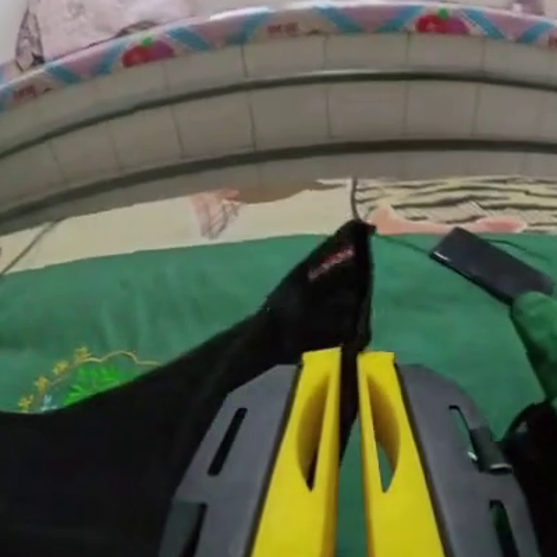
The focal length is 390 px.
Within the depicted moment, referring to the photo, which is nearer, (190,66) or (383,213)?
(383,213)

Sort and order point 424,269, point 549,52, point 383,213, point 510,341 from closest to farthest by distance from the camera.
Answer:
1. point 510,341
2. point 424,269
3. point 383,213
4. point 549,52

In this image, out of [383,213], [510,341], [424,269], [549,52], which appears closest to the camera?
[510,341]

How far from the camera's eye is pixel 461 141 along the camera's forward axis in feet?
3.912

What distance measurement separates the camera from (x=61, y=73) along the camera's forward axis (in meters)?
1.088

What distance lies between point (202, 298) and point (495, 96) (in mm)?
1102

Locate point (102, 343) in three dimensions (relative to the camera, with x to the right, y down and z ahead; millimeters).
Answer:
(-275, 89, 584)

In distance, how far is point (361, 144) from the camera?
1231 mm

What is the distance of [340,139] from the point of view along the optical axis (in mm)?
1233

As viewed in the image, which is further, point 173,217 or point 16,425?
point 173,217

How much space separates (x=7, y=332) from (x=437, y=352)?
29.28 inches

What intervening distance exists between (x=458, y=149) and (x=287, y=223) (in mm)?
810

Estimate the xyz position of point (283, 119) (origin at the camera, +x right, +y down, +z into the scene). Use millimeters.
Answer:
(1, -493, 1197)

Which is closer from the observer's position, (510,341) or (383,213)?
(510,341)

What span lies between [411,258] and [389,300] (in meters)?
0.101

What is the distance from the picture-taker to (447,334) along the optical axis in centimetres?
47.9

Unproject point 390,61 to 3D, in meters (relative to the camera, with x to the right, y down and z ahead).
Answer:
(0.294, -0.646, 1.053)

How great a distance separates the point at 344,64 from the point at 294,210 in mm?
592

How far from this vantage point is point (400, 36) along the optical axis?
3.287 feet

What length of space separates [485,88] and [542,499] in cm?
123.2

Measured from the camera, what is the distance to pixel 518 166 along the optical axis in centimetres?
121.8

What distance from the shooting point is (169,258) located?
0.699 m

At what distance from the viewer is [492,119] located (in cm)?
113.0
